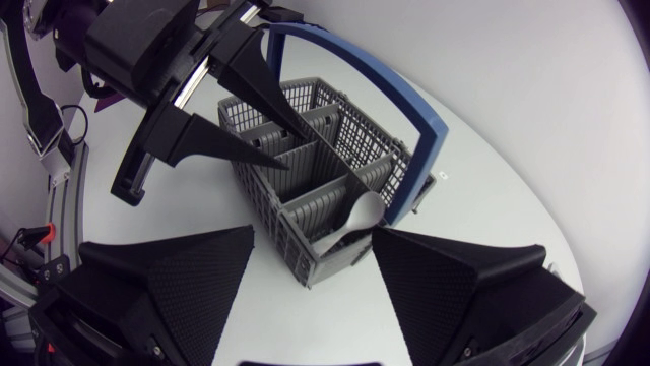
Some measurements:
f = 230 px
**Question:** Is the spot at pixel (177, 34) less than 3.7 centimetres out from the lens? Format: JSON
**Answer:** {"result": false}

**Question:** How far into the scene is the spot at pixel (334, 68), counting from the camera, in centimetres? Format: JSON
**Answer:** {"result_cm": 61.0}

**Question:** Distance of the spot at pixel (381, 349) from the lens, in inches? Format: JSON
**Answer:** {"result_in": 7.8}

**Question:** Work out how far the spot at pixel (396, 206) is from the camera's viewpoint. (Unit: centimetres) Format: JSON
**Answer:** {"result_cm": 15.6}

